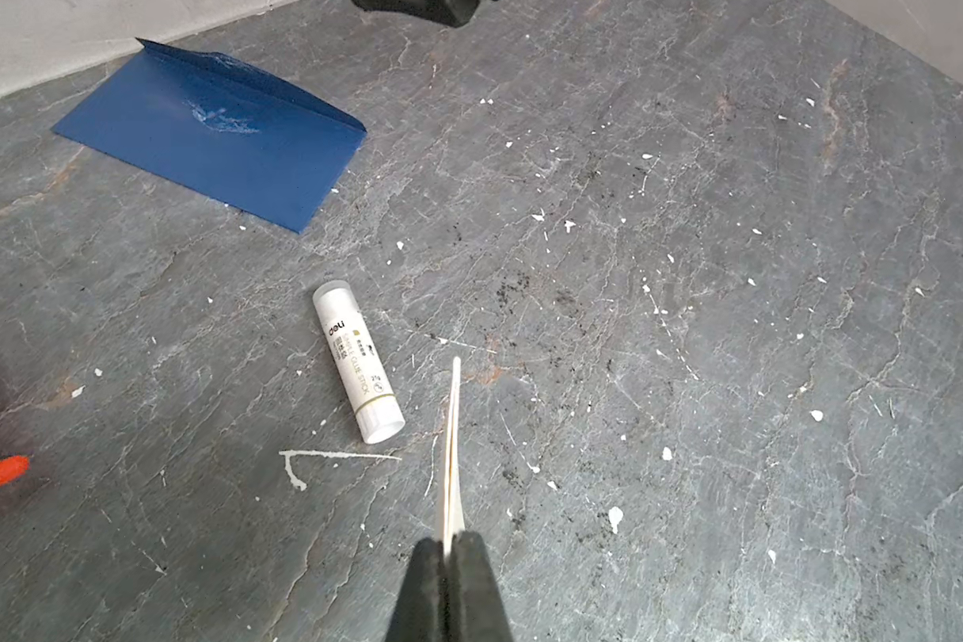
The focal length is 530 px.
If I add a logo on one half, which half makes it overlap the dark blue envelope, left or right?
left
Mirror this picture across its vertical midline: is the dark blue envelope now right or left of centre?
right
